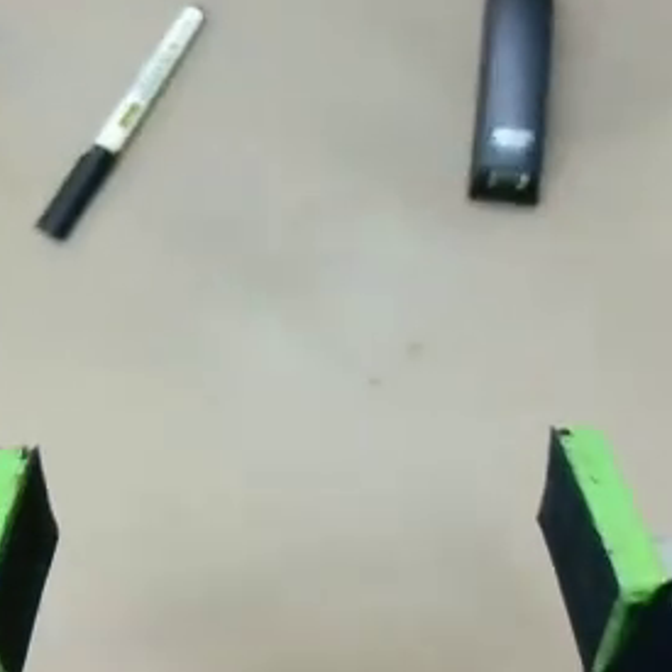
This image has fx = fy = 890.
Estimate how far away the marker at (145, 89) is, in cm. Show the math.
Actual span ≈ 13.6 cm
Edge pixels: (49, 233), (200, 7)
Span in pixels = √((200 − 49)² + (233 − 7)²) = 272 px
Distance from the camera = focal length × actual span ÷ span in pixels = 890 × 13.6 ÷ 272 = 44.5 cm
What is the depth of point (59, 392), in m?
0.390
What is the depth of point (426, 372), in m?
0.367
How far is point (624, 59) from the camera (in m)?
0.399
